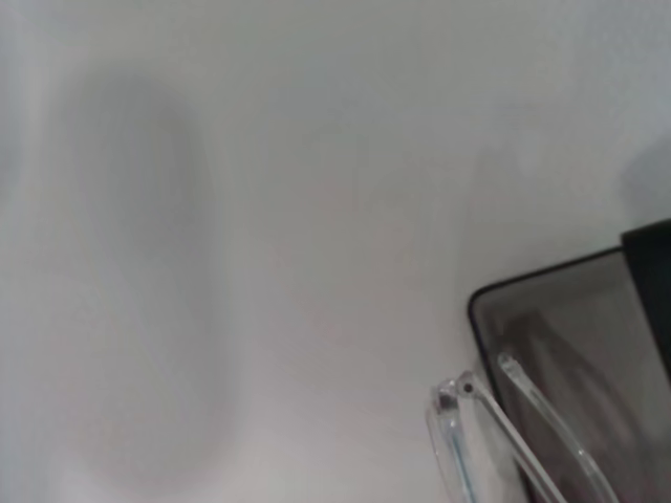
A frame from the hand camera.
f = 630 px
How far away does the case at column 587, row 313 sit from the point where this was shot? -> 23.9 cm
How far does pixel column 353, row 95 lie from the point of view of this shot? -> 26.4 cm
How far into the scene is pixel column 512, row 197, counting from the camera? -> 25.1 cm
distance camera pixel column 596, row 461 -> 23.4 cm
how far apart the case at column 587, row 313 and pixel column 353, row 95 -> 12.6 cm
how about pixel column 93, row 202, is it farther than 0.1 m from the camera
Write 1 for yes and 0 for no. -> 1
